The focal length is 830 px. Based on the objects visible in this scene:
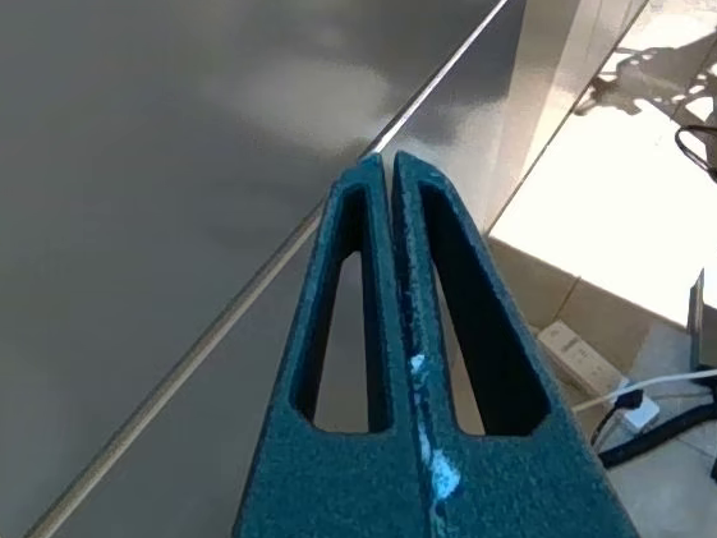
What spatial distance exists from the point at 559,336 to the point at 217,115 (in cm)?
109.5

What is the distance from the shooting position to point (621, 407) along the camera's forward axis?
51.12 inches

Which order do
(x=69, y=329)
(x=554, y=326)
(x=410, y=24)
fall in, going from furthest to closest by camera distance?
(x=554, y=326) → (x=410, y=24) → (x=69, y=329)

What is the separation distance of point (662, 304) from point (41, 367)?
126.7 cm

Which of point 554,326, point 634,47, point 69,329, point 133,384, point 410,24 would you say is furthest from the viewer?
point 634,47

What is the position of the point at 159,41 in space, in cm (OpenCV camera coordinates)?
(-7.9, -9.0, 32.1)

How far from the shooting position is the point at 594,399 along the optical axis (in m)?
1.31

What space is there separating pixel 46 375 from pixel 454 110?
16.96 inches

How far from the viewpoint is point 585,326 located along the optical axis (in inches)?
55.79

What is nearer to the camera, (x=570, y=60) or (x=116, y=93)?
(x=116, y=93)

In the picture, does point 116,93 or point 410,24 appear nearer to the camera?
point 116,93

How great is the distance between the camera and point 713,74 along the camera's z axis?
184.6cm

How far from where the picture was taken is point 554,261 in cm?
150.4

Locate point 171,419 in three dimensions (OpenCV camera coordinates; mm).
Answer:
(-109, 88, 490)

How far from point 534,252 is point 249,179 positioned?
113.9 cm

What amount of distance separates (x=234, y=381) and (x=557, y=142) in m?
1.30

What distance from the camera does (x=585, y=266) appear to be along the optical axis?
149.6 centimetres

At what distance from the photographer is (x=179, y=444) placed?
512mm

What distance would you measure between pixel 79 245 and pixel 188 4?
0.357 ft

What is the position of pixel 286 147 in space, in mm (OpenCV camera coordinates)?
(-40, -68, 462)

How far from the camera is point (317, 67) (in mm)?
448

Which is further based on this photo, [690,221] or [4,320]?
[690,221]

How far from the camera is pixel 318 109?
0.47m
